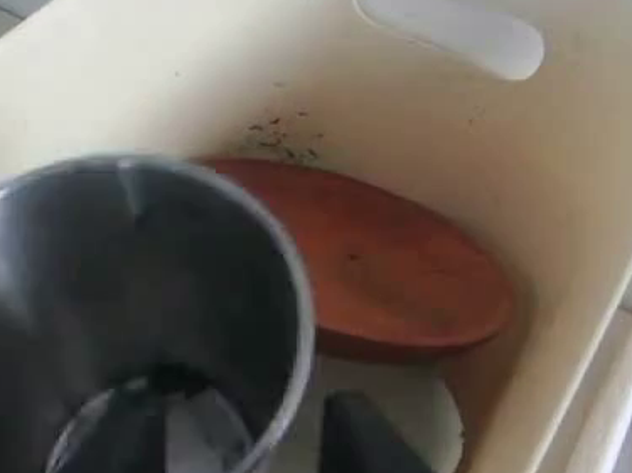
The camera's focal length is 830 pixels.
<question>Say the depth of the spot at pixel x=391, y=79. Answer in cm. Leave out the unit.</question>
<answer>34.2</answer>
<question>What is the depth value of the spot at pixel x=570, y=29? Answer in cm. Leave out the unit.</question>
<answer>28.9</answer>
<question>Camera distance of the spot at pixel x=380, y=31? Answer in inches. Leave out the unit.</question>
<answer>13.0</answer>
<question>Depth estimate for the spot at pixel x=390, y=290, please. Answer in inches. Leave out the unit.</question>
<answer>12.2</answer>
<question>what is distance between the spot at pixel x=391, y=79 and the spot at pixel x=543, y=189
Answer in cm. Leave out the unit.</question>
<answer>7.4</answer>
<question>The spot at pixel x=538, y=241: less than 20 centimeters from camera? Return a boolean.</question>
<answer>False</answer>
